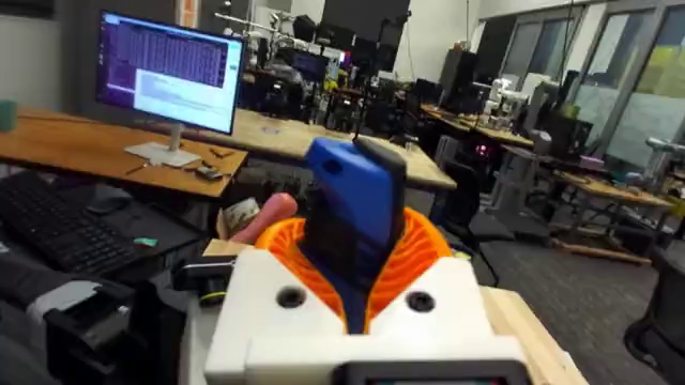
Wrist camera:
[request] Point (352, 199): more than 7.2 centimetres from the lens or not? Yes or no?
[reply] yes
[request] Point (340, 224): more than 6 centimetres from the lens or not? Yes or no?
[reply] yes
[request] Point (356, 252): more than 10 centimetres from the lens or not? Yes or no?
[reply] yes
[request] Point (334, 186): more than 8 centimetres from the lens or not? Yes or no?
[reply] yes
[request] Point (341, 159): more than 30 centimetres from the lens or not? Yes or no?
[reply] no
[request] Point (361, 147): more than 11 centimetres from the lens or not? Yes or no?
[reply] yes
